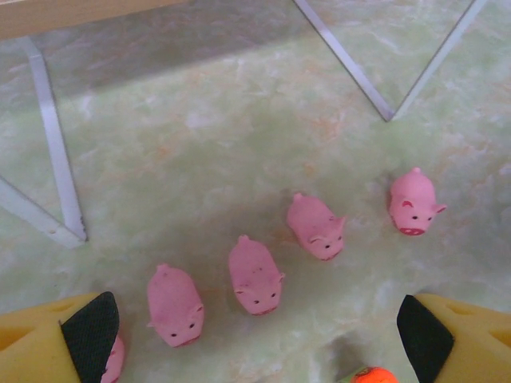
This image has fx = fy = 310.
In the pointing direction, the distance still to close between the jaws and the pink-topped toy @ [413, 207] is 12.3 cm.
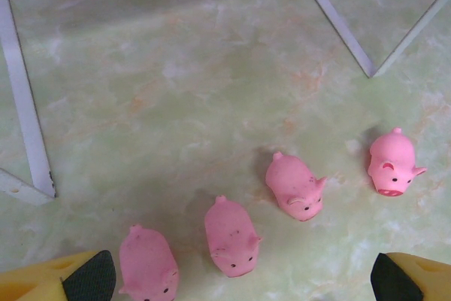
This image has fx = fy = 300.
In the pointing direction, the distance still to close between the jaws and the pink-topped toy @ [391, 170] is 11.0 cm.
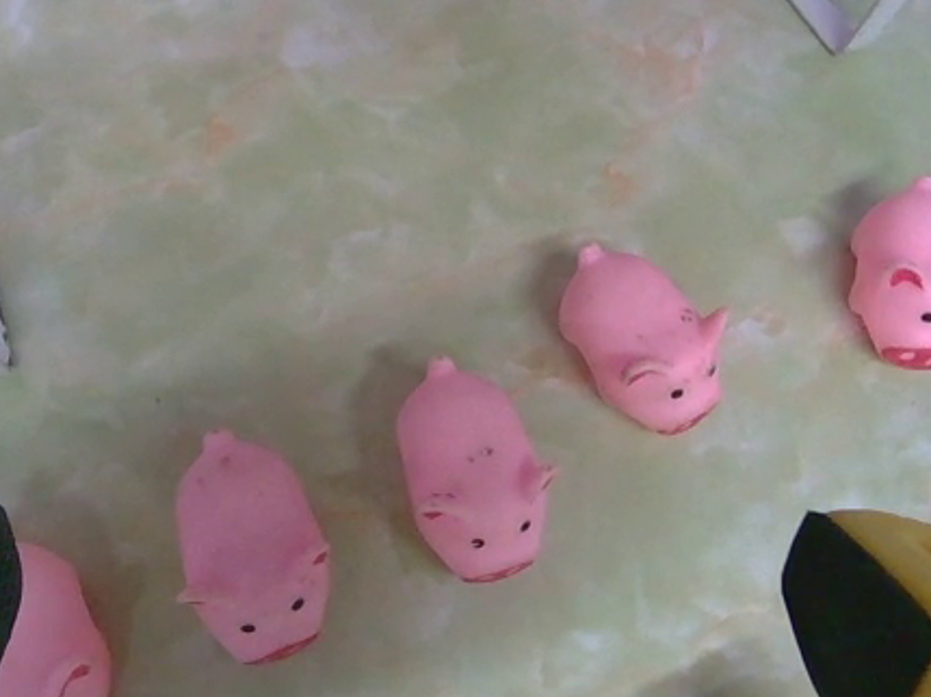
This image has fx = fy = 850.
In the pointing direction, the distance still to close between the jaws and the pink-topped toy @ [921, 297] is 11.2 cm.
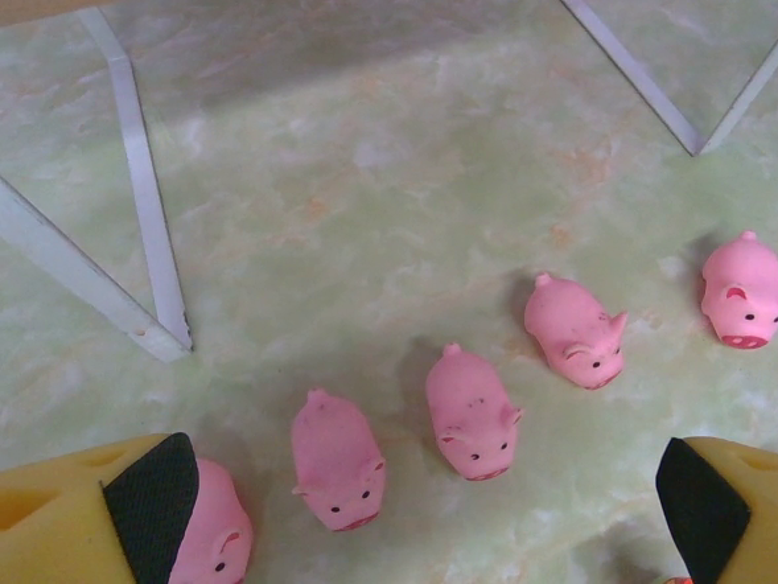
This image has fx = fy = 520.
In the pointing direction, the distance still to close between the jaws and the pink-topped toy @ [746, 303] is 11.2 cm.
